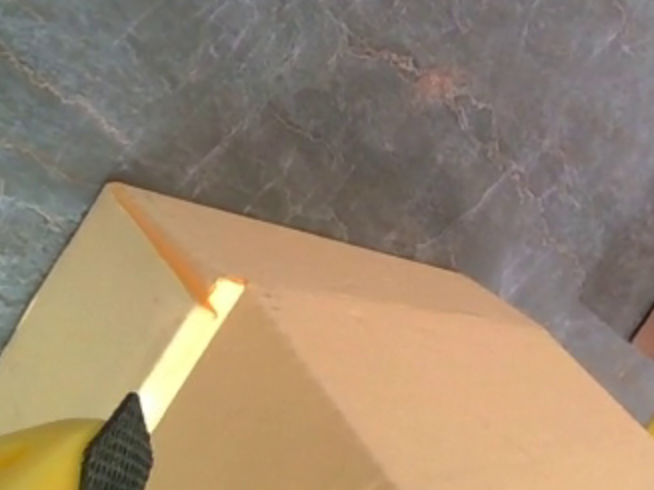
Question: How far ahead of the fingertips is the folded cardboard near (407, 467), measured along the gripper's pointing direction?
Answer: 1.9cm

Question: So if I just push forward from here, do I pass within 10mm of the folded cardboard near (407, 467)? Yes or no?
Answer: No

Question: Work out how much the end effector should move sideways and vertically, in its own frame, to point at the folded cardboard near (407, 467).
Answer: Left: 0.6cm and down: 2.2cm

